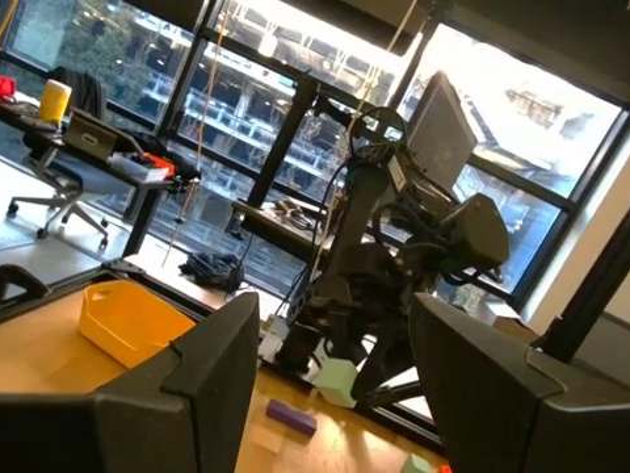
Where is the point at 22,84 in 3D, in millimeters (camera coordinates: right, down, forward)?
(-2472, -1282, 3447)

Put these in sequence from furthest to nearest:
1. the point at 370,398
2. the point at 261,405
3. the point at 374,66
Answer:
the point at 374,66 > the point at 370,398 > the point at 261,405

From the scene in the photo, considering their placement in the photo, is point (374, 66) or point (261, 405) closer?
point (261, 405)

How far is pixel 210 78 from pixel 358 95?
1.215 m

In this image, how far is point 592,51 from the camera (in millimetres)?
3110

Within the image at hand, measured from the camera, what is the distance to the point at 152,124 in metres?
3.492

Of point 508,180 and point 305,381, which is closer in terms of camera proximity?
point 305,381

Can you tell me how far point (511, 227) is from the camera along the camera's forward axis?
344.3 cm

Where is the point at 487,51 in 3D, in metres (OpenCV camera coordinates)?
(1.305, -1.401, 3.280)

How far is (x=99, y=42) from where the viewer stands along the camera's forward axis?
344.0 cm

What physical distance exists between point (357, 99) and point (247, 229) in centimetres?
242.2

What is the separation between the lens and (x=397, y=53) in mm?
3259

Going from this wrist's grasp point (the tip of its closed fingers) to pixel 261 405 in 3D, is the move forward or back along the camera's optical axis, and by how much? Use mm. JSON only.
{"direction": "forward", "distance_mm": 501}

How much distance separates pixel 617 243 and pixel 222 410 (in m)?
0.739

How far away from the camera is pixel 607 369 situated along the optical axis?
211.6cm

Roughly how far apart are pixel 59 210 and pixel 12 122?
1116 mm

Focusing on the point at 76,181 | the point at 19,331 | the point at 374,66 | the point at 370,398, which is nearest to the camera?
the point at 19,331

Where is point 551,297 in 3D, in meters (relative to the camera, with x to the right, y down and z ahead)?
(1.634, 0.424, 2.993)

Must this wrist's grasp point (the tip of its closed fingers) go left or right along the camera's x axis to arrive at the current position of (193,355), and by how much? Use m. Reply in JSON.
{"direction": "left", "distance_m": 0.025}

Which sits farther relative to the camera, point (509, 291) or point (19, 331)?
point (509, 291)

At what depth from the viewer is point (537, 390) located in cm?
6.1

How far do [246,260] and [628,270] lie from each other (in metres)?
2.931

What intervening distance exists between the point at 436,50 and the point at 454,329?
143.63 inches

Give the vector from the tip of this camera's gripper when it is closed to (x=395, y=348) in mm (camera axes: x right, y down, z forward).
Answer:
(82, 102, 353)

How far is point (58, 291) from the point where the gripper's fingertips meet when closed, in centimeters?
64.1

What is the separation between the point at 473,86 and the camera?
3.320 metres

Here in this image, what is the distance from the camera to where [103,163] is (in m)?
1.921
